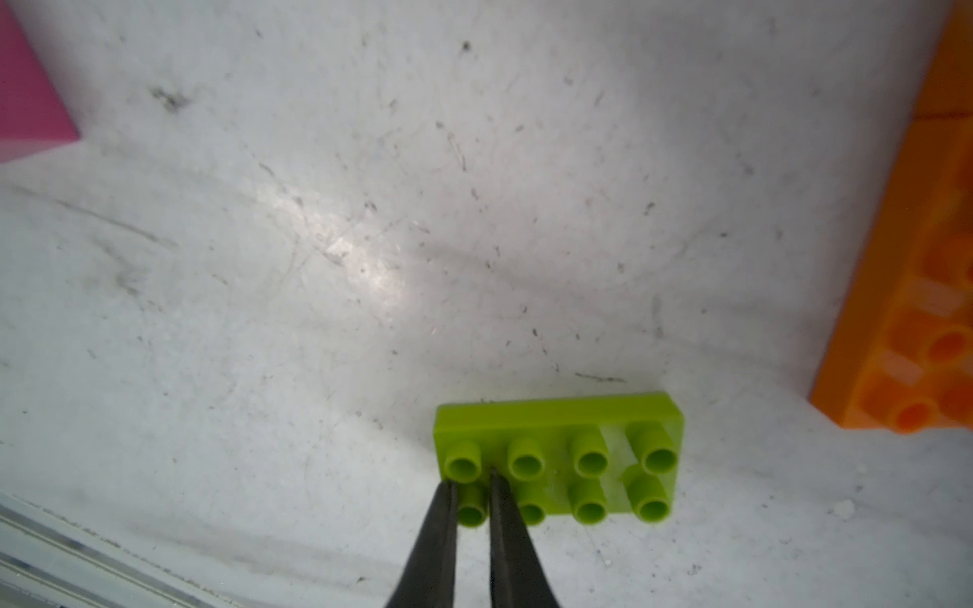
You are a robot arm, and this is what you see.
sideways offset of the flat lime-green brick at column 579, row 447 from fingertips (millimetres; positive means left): -25
